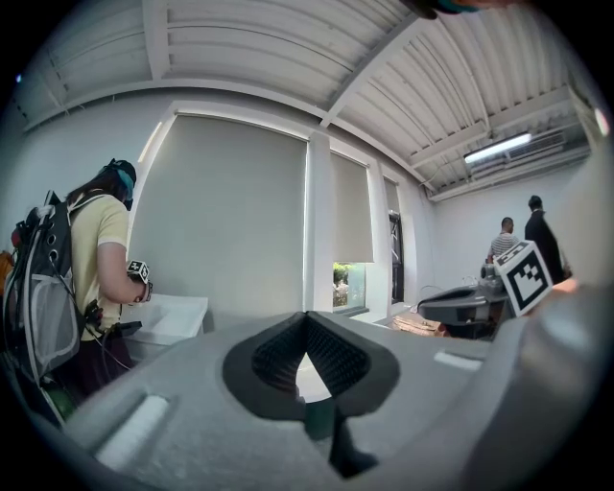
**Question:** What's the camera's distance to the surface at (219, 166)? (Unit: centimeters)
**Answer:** 111.9 cm.

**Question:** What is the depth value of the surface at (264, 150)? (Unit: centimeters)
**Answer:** 133.8 cm.

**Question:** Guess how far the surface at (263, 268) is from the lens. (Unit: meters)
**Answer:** 1.203 m.

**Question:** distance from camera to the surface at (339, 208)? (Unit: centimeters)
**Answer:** 166.4 cm.

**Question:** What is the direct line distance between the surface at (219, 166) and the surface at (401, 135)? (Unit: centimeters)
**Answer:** 245.0 cm.

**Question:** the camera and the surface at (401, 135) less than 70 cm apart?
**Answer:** No.

